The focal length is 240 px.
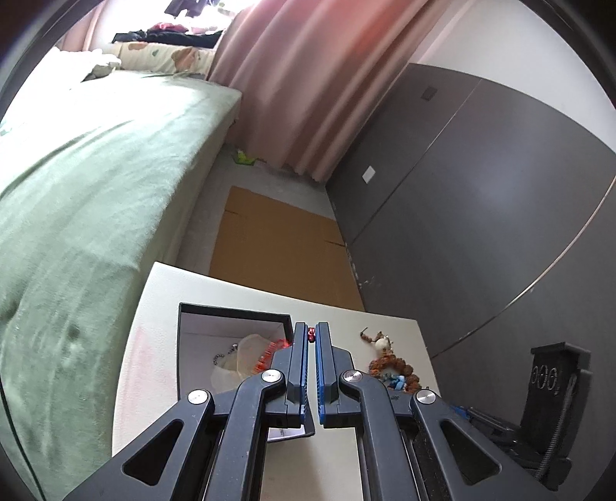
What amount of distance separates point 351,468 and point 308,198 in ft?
4.738

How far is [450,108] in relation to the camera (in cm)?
75.1

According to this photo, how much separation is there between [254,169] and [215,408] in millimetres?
1533

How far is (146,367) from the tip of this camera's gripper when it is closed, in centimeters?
16.1

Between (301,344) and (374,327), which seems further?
(374,327)

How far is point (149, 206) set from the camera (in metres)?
0.286

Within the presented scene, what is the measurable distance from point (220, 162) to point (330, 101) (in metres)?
0.763

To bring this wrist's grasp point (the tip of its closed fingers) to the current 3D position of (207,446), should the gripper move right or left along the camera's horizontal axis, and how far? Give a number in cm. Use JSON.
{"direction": "left", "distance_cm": 3.0}

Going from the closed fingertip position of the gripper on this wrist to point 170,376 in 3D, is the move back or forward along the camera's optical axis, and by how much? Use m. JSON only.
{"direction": "forward", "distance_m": 0.041}

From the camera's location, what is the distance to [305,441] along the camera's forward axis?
0.627 feet

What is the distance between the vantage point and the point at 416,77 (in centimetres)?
95.9

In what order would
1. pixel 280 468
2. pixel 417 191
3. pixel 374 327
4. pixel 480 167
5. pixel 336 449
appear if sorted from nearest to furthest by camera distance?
1. pixel 280 468
2. pixel 336 449
3. pixel 374 327
4. pixel 480 167
5. pixel 417 191

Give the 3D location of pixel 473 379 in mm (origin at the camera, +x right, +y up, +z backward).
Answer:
(475, -322, -512)

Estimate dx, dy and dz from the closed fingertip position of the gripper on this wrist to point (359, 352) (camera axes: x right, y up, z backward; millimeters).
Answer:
(67, -80, -171)

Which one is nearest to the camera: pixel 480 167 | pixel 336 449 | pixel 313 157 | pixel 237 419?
pixel 237 419

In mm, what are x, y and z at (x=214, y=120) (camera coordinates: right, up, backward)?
(-309, 476, -614)

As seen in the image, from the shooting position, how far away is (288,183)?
1.480 m

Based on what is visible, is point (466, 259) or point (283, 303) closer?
point (283, 303)

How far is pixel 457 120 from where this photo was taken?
2.348 ft

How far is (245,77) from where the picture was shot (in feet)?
3.303

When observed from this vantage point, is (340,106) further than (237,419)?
Yes

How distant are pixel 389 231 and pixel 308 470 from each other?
98.0cm

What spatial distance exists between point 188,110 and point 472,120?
1058 mm

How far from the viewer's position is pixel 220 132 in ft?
2.512

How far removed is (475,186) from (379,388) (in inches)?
33.55

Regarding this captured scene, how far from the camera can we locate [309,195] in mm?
1501

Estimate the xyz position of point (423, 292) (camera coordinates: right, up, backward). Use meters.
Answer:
(0.405, -0.089, -0.776)
